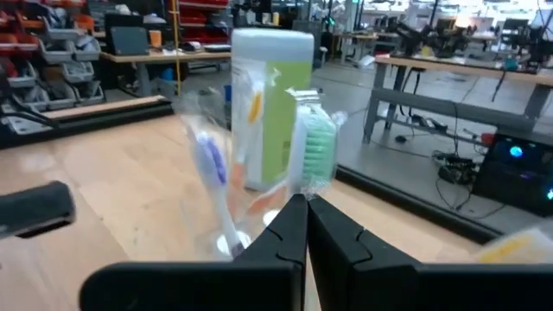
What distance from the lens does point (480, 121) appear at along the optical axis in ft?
7.260

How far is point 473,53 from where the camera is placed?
8.222ft

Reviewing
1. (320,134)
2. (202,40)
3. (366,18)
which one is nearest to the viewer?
(320,134)

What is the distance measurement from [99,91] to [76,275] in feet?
6.829

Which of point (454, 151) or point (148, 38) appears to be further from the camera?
point (454, 151)

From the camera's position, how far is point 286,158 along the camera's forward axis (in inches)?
15.44

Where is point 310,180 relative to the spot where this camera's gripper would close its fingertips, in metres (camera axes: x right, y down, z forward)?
(0.002, -0.009, 0.001)

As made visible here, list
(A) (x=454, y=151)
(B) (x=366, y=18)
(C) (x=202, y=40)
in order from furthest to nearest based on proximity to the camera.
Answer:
1. (B) (x=366, y=18)
2. (C) (x=202, y=40)
3. (A) (x=454, y=151)

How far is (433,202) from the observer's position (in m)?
0.377

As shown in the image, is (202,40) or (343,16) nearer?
(202,40)

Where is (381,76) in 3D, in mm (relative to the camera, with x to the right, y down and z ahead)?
(994, -774, 2669)

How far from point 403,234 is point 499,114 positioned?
94.16 inches

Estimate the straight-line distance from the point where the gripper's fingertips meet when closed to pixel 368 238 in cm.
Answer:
4.2

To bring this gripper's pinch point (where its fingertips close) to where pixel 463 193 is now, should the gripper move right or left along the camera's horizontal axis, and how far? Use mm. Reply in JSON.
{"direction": "right", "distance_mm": 1356}

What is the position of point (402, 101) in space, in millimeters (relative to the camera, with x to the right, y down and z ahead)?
(1158, -518, 2589)

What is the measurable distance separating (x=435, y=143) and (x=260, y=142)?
2.969 metres

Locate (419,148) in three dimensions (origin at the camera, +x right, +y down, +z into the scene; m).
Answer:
(1.395, -0.088, 2.738)

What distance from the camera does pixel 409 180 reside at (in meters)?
2.144

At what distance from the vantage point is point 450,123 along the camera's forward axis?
2.677 meters

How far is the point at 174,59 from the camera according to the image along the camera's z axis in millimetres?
2127

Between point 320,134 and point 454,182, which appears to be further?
point 454,182

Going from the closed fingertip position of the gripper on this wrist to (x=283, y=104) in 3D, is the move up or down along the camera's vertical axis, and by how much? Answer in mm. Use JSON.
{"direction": "up", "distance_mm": 85}

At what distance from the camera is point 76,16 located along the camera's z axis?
175.1cm

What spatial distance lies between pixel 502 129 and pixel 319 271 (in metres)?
2.560

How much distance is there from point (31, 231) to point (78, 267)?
5.19 inches

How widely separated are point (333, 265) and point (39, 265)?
326 millimetres

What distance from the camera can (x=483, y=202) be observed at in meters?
1.930
